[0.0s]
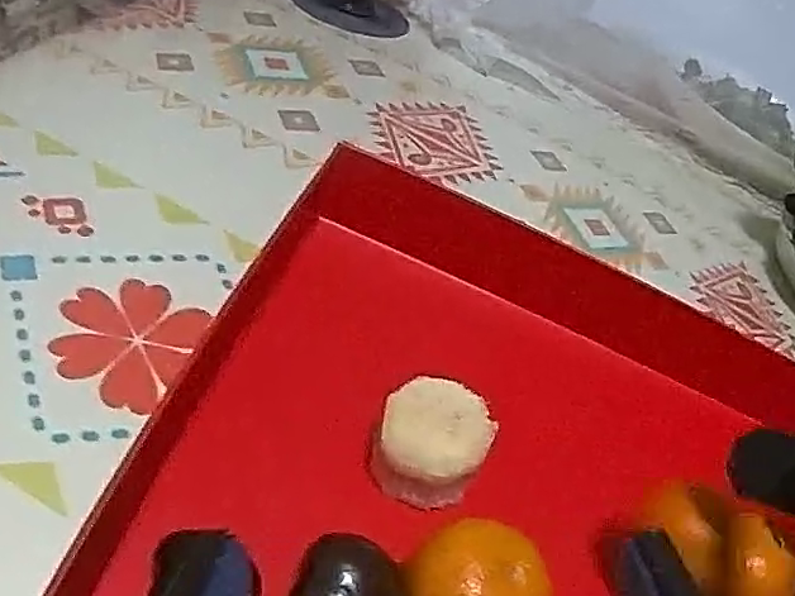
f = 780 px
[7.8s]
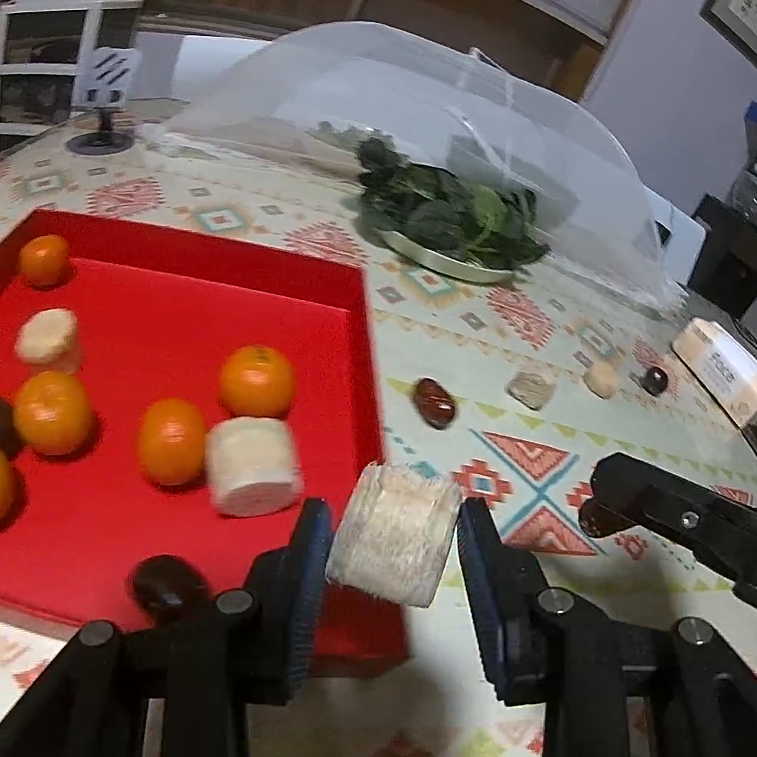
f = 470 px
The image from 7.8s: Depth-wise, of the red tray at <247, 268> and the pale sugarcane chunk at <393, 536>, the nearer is the pale sugarcane chunk.
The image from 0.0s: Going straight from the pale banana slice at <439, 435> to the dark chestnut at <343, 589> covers 56 millimetres.
